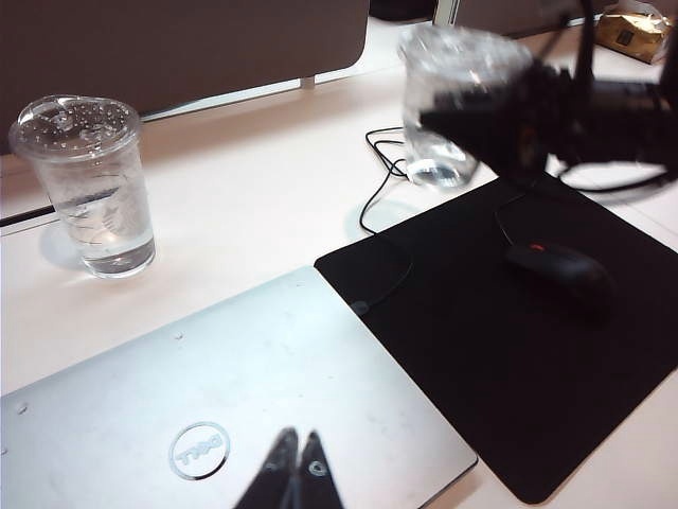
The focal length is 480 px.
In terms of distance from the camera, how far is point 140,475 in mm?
320

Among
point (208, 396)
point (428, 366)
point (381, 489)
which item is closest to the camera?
point (381, 489)

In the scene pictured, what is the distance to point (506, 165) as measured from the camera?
0.350 metres

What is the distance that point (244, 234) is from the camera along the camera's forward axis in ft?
1.715

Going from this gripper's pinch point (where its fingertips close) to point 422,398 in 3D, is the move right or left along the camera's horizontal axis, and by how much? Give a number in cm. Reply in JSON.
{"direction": "right", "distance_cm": 6.7}

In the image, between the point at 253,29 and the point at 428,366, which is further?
the point at 253,29

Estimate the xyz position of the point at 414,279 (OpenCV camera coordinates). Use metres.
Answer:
(0.068, 0.024, 0.487)

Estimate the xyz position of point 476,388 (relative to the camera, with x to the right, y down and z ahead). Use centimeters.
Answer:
(10.8, 11.1, 40.5)

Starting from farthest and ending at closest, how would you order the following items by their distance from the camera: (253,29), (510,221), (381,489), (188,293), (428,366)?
(253,29) > (510,221) > (188,293) > (428,366) > (381,489)

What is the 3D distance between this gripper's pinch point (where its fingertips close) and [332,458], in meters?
0.265

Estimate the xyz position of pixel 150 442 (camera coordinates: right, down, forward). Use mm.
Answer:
(-137, 129, 335)

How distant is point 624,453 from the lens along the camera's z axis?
0.378 meters

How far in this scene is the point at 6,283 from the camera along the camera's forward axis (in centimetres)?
44.9

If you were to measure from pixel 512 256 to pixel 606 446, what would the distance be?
19.9 centimetres

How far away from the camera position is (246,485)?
321 millimetres

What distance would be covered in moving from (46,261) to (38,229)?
52 millimetres

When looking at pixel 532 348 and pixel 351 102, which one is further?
pixel 351 102

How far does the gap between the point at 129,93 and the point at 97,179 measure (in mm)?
292

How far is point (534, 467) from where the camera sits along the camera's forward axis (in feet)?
1.189

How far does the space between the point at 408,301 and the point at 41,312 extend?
33.3 cm

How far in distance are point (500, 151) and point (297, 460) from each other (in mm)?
263

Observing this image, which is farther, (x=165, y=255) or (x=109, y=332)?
(x=165, y=255)

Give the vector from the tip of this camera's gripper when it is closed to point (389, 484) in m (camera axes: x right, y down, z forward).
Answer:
(0.037, 0.118, 0.235)

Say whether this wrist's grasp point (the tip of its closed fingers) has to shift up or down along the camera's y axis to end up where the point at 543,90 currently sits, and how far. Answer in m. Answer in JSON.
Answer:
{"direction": "up", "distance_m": 0.151}

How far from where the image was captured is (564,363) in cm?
43.0

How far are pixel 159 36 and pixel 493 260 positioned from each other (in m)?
0.478

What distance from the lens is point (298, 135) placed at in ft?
2.217
